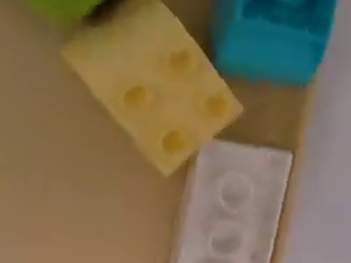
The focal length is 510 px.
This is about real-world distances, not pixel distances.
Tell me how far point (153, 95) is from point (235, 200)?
0.046 meters

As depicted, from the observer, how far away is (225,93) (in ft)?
0.498

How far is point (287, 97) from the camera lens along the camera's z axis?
0.580 ft

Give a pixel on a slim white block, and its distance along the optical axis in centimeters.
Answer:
[228, 240], 16.8 centimeters

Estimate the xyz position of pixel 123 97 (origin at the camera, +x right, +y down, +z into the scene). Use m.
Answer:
(-0.014, -0.010, 0.144)

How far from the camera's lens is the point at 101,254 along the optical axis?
0.558 ft

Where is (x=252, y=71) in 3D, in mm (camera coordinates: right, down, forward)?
(24, -19, 158)

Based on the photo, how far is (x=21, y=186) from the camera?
16.2cm

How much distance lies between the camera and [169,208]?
17.4cm

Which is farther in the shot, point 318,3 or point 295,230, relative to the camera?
point 295,230

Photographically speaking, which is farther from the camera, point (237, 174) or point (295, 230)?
point (295, 230)

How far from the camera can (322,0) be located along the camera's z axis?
15.4 centimetres

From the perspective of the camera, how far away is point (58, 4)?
0.446 ft

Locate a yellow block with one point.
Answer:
(152, 81)

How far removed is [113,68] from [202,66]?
26 millimetres

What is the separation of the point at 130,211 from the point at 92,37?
59mm

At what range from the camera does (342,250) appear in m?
0.196

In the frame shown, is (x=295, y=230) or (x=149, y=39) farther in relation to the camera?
(x=295, y=230)

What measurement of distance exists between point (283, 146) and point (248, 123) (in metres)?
0.015
